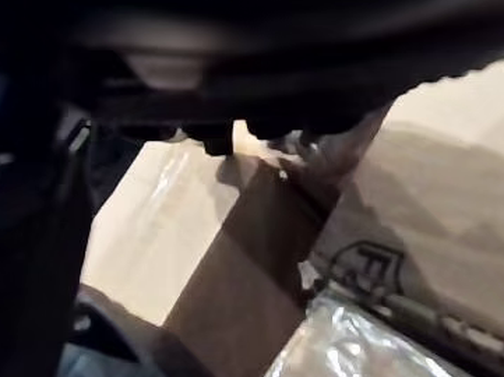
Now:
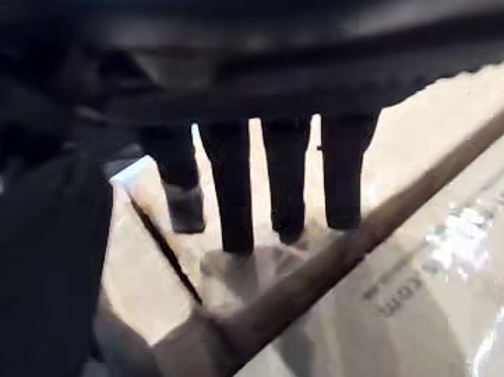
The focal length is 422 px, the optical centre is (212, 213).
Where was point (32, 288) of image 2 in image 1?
on the gripper
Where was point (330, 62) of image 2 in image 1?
on the gripper
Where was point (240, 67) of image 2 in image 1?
on the gripper
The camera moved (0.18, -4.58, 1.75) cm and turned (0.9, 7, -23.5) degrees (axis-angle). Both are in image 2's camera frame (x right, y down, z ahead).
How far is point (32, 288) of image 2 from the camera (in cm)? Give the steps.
Match in image 1: it moves with the camera, so can't triangulate
Depth by eye ~ 5.3 cm
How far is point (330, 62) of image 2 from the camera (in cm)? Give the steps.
Match in image 1: it moves with the camera, so can't triangulate
Depth by eye ~ 5.5 cm
